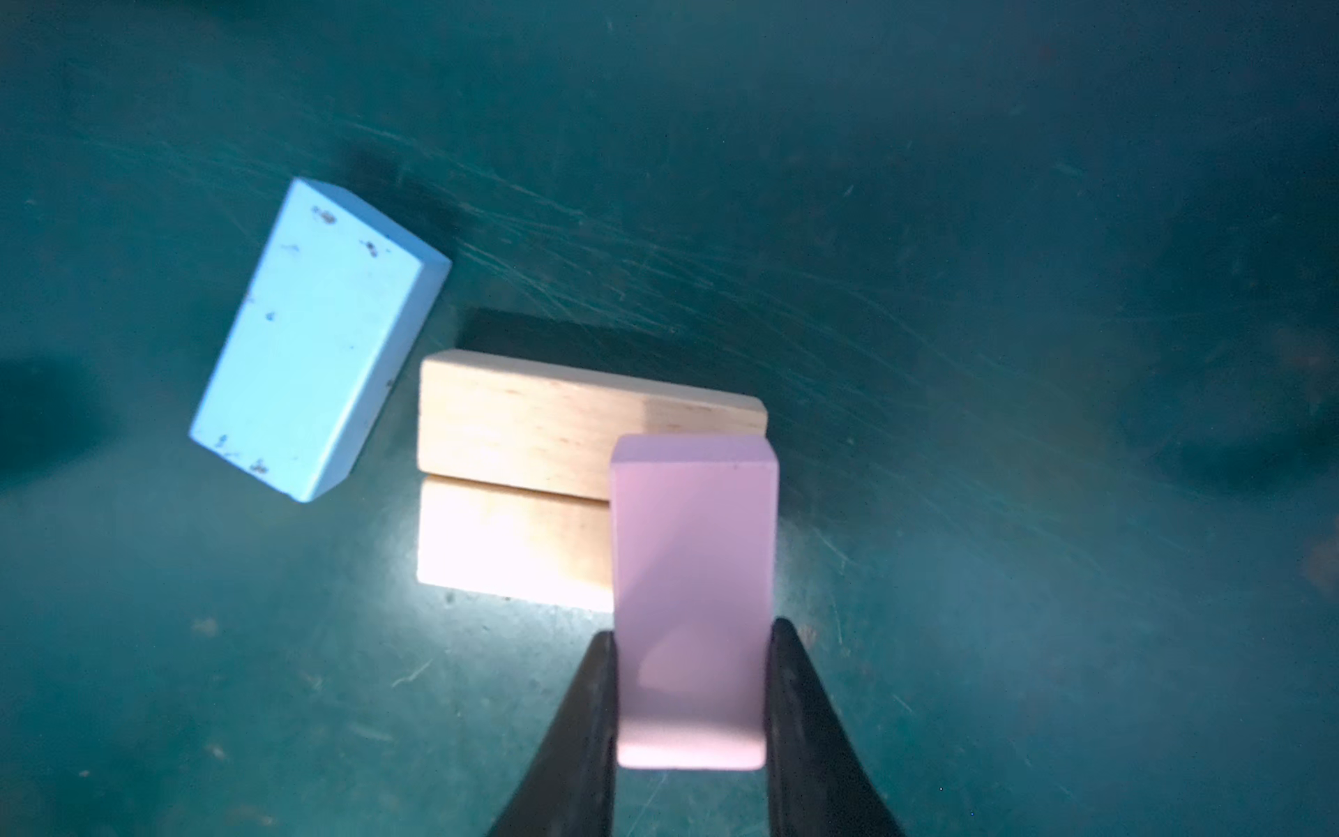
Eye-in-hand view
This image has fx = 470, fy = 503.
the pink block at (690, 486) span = 6 cm
